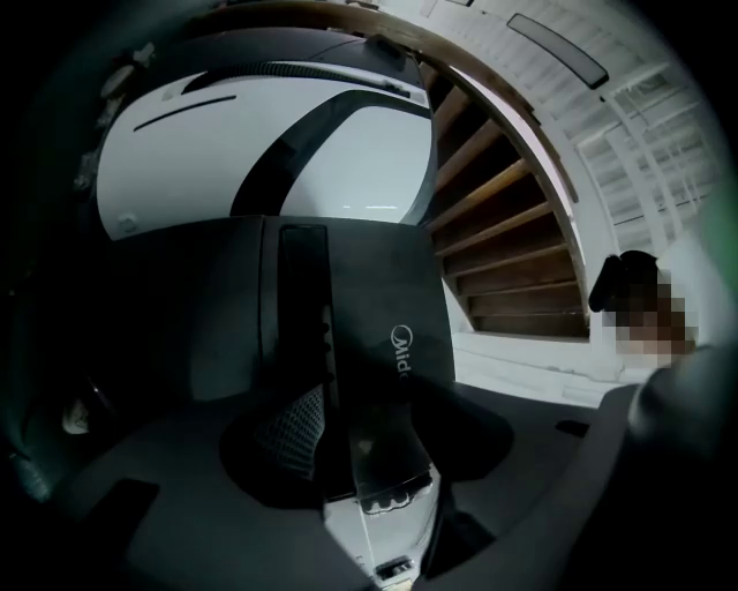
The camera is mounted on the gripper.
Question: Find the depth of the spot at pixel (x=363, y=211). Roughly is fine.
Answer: The spot at pixel (x=363, y=211) sits about 37 cm away.

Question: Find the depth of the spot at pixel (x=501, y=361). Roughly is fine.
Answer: The spot at pixel (x=501, y=361) sits about 147 cm away.

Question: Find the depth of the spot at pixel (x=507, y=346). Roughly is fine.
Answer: The spot at pixel (x=507, y=346) sits about 140 cm away.

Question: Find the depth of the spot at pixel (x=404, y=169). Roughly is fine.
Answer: The spot at pixel (x=404, y=169) sits about 33 cm away.

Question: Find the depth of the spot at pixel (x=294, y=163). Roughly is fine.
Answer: The spot at pixel (x=294, y=163) sits about 25 cm away.

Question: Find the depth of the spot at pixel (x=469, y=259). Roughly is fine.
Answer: The spot at pixel (x=469, y=259) sits about 151 cm away.

